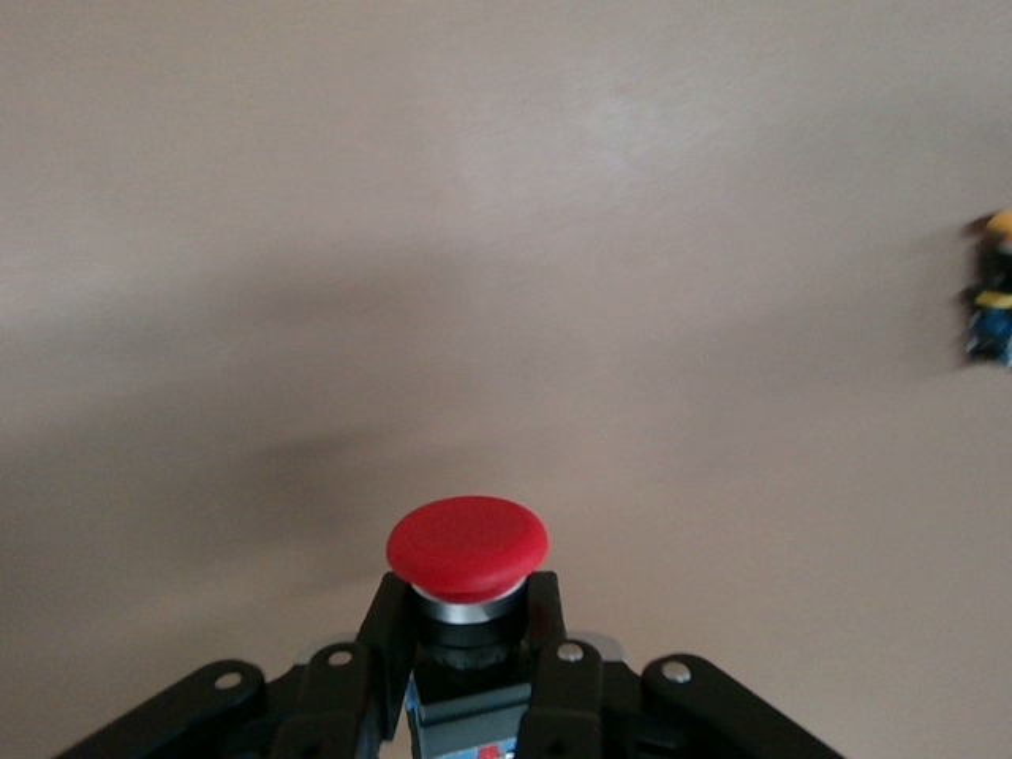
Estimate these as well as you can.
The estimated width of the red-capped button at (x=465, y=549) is 38 millimetres.
